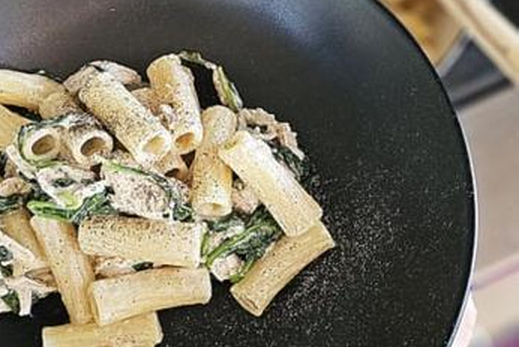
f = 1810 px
What's the length of the vector from the tube-shaped pasta piece at (143, 239) to pixel (27, 33) in inches?
Answer: 3.7
Pixel (356, 47) — depth in inches?
Answer: 27.4
Work out how far the tube-shaped pasta piece at (143, 239) is from the camera's viewpoint. Measure in inches.
Answer: 26.8
Can you measure pixel (356, 47) to pixel (183, 298) in inches?
Answer: 4.6
Checking: how far is pixel (44, 93) from my camera right now in inches?
Answer: 27.4
Less than 70 in between the lens and pixel (183, 298)?
Answer: yes
What depth does the camera see pixel (27, 33) at in inches?
Answer: 27.7
